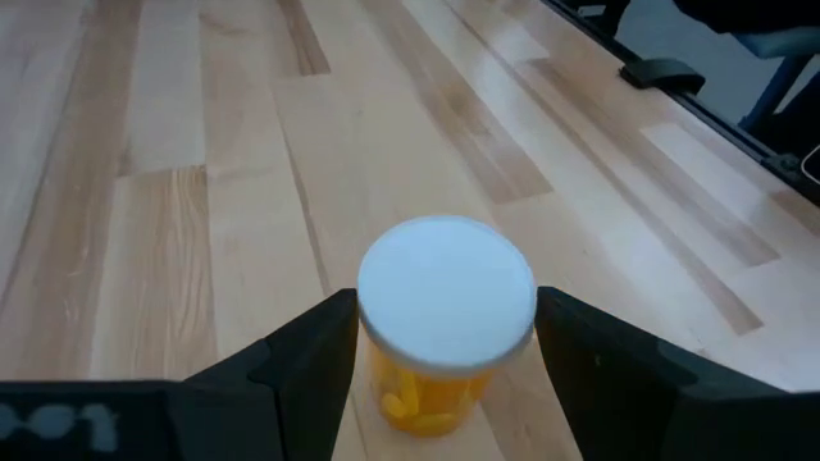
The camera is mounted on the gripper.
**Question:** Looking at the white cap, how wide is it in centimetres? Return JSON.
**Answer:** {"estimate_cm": 4.1}

